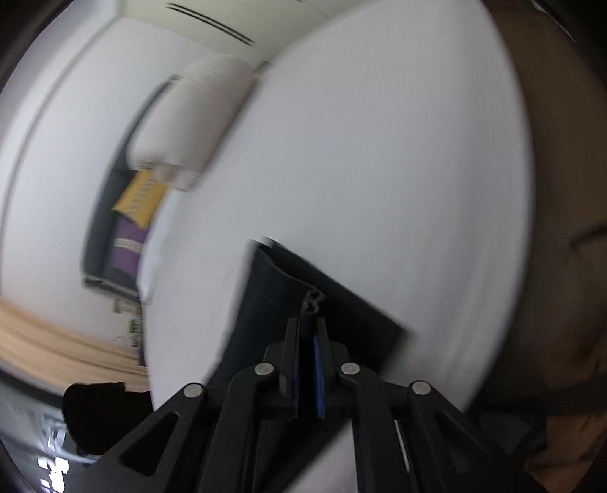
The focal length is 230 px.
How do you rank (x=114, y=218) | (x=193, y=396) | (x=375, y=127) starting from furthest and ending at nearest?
(x=114, y=218)
(x=375, y=127)
(x=193, y=396)

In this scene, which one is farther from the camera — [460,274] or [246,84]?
[246,84]

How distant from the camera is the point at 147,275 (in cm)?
133.2

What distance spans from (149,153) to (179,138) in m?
0.153

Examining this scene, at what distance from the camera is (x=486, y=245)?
11.8 cm

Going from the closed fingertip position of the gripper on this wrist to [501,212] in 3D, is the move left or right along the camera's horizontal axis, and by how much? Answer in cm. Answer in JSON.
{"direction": "right", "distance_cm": 13.3}

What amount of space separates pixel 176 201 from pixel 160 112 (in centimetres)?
75.5

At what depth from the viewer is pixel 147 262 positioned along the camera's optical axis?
134.8cm

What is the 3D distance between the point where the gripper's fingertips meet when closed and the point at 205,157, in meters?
0.962

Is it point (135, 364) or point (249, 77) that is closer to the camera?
point (249, 77)

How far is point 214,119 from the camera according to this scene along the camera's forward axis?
810mm

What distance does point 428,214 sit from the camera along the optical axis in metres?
0.158

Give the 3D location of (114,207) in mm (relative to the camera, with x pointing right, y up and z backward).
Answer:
(-1596, 468, -1472)

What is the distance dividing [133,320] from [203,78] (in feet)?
6.897

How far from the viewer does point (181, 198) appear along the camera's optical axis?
4.086 feet

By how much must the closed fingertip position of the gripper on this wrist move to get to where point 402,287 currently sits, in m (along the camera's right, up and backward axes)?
(0.071, 0.019, -0.029)

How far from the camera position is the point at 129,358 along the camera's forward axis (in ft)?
5.524

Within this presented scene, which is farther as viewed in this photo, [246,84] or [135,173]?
[135,173]

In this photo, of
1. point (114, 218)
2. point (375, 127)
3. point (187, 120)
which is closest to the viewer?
point (375, 127)

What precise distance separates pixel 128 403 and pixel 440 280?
5.918 ft

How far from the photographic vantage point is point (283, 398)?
0.071 meters

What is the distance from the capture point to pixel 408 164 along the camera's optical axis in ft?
0.597

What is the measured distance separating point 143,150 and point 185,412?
1087mm

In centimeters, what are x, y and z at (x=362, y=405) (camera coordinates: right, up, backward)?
(1.8, -4.4, -6.1)

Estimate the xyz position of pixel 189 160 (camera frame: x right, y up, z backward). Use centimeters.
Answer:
(-46.5, 42.2, -81.8)

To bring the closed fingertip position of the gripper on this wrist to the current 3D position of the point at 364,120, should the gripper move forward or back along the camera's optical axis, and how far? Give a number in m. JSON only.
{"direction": "forward", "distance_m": 0.113}

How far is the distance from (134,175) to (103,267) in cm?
85.2
